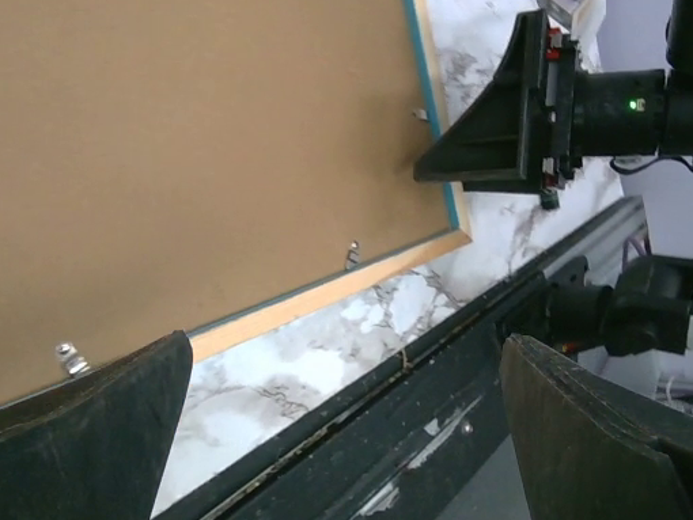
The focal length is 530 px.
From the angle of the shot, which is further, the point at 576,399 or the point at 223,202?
the point at 223,202

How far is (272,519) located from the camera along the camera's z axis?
1.093 feet

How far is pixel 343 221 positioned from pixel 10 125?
0.666 feet

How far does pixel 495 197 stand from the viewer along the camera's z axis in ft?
1.683

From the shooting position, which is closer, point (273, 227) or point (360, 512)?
point (273, 227)

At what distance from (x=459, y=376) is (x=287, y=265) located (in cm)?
20.8

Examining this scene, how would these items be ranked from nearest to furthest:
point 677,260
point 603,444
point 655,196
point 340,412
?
point 603,444, point 340,412, point 677,260, point 655,196

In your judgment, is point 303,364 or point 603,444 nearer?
point 603,444

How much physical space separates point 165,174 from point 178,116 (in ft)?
0.115

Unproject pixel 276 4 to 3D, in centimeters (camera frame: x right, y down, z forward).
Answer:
(-4.5, -16.6, 35.3)

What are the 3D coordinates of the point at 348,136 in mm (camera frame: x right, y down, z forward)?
(2, -89, 390)

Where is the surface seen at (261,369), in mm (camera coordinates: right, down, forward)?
(-53, 69, 333)

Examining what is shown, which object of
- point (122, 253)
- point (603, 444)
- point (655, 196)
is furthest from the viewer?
point (655, 196)

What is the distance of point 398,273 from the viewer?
41.3 cm

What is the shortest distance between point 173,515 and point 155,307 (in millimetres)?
117

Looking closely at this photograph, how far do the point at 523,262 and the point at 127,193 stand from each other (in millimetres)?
397

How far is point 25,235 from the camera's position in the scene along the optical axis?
0.829ft

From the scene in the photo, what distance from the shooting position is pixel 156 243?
0.293 metres

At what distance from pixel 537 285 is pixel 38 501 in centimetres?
53.9

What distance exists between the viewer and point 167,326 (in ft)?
0.967

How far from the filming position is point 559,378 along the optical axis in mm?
105

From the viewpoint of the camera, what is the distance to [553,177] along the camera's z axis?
36.1 cm

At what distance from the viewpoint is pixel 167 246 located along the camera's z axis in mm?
297
